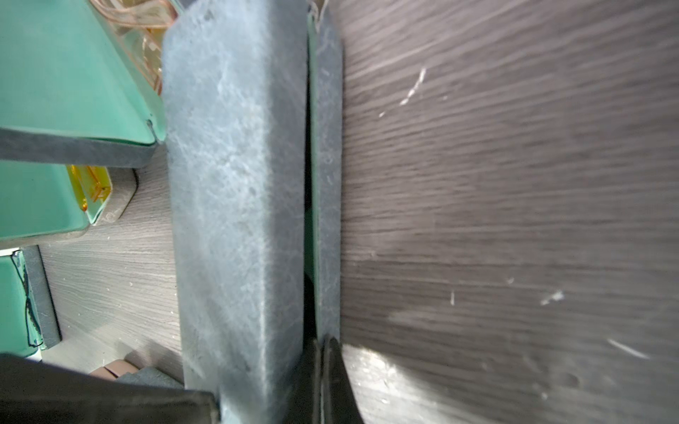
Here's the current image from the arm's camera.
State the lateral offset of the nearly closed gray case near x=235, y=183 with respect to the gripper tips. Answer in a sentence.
The lateral offset of the nearly closed gray case near x=235, y=183 from the gripper fingertips is 31 millimeters to the left.
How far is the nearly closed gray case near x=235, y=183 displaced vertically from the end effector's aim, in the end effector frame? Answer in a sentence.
The vertical component of the nearly closed gray case near x=235, y=183's offset from the gripper axis, in the wrist image, is 62 millimeters up.
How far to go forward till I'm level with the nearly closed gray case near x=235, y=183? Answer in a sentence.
Moving straight along its axis, the tool tip reaches the level of the nearly closed gray case near x=235, y=183 after 8 millimeters.
